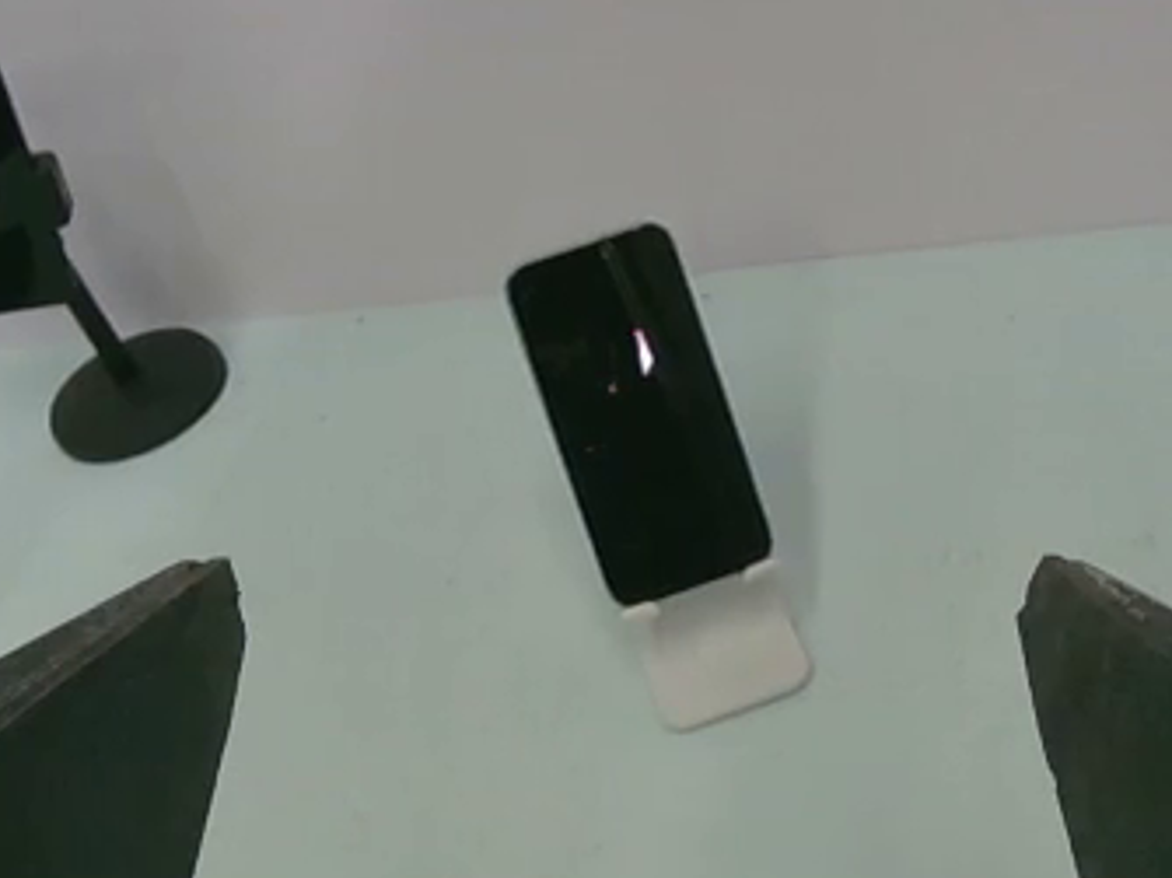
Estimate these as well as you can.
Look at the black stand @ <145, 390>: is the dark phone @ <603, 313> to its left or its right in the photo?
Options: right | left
right
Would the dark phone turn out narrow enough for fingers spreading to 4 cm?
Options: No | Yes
No
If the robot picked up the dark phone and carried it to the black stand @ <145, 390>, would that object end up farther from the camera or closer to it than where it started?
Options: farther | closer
farther
